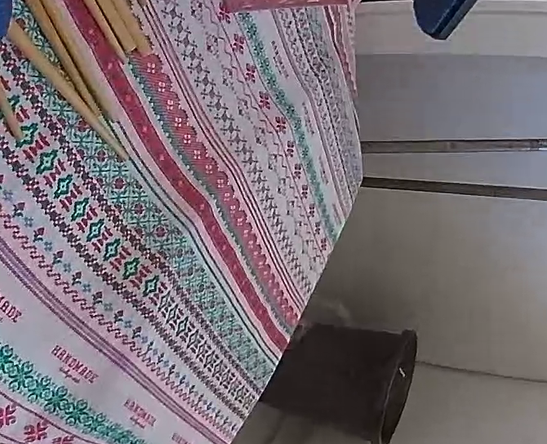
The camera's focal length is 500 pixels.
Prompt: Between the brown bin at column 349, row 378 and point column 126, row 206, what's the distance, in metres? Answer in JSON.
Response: {"answer_m": 0.761}

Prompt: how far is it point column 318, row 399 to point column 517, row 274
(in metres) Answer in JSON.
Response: {"answer_m": 0.473}

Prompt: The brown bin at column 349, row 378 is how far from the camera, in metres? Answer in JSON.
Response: {"answer_m": 0.944}

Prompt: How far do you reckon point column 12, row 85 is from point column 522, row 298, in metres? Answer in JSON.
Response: {"answer_m": 1.038}

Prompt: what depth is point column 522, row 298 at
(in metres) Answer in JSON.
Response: {"answer_m": 0.977}

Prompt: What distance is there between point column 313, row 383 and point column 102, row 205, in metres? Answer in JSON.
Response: {"answer_m": 0.794}

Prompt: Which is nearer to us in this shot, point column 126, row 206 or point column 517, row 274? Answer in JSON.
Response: {"answer": "point column 126, row 206"}

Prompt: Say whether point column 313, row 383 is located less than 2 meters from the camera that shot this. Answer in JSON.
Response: {"answer": true}

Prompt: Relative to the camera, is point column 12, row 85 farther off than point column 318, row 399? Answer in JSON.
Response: {"answer": false}

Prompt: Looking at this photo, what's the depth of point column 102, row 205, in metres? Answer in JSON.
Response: {"answer_m": 0.276}

